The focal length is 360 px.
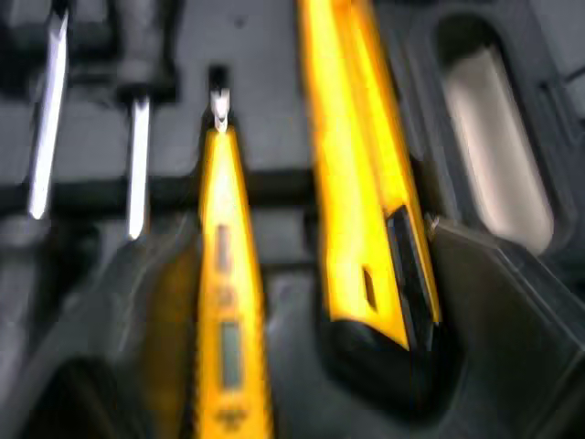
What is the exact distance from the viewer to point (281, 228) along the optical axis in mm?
105

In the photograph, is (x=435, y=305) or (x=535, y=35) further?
(x=535, y=35)

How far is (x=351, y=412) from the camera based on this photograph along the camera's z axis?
0.085 m

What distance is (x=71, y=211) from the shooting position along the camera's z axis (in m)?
0.105

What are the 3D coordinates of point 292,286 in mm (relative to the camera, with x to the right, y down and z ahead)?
(0, 18, 97)

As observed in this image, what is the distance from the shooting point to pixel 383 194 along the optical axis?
0.101m

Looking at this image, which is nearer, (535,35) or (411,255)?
(411,255)

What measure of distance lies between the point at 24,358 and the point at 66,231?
35mm

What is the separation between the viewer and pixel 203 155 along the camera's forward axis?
104 mm

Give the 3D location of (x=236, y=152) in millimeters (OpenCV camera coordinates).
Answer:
(-17, -20, 108)

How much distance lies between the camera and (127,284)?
6.1cm

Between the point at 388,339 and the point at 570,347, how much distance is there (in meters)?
0.037

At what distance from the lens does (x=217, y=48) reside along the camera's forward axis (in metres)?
0.121

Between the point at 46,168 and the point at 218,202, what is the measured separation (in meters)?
0.052

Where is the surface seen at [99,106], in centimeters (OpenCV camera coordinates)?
(-6.1, -3.6, 11.3)

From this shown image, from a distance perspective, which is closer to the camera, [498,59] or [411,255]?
[411,255]

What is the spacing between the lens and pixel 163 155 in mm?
106

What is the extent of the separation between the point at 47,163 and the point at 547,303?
12.7cm

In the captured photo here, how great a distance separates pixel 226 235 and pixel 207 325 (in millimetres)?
24

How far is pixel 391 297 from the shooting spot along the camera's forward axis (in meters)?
0.089

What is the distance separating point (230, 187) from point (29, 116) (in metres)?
0.067
